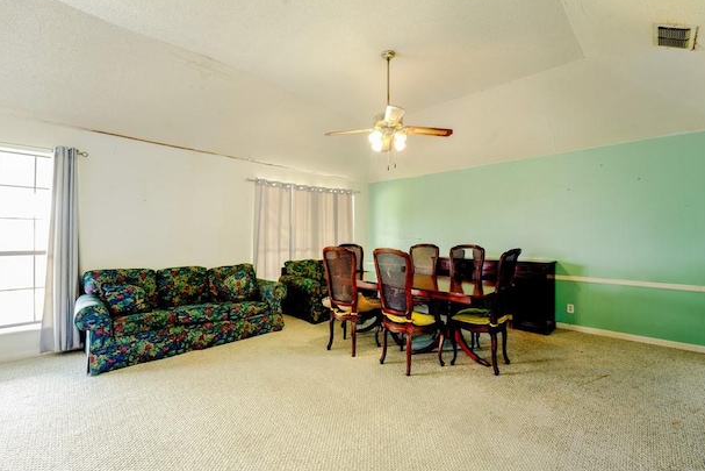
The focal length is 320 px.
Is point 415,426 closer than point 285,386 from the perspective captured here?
Yes

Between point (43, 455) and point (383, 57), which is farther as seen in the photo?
point (383, 57)

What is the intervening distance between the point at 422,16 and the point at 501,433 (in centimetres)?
313

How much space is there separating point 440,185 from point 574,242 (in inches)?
87.6

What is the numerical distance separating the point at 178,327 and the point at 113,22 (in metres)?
2.93

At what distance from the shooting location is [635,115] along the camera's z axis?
12.2ft

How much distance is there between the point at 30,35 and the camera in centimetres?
274

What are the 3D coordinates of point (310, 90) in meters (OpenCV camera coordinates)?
(-0.53, -1.83, 4.08)

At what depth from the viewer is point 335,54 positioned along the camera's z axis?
3216 mm

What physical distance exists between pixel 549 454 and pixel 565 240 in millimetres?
3391

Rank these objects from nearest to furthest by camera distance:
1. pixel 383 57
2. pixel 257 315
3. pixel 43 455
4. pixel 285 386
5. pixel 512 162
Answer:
1. pixel 43 455
2. pixel 285 386
3. pixel 383 57
4. pixel 257 315
5. pixel 512 162

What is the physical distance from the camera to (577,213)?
4.39 meters

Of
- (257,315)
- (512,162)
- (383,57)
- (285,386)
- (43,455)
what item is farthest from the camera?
(512,162)

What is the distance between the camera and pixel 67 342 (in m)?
3.46

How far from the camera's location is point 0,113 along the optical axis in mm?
3197

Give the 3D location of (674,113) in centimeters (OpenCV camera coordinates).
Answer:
(349, -132, 354)

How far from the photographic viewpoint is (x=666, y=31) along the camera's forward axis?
7.12 ft

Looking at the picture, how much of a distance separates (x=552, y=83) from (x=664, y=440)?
3452 mm

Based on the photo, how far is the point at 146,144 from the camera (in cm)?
413

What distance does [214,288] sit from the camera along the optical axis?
430 centimetres

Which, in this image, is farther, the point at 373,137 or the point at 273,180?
the point at 273,180

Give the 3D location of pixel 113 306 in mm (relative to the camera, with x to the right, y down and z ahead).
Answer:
(-2486, 737, 3352)

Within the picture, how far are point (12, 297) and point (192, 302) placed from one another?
6.10ft
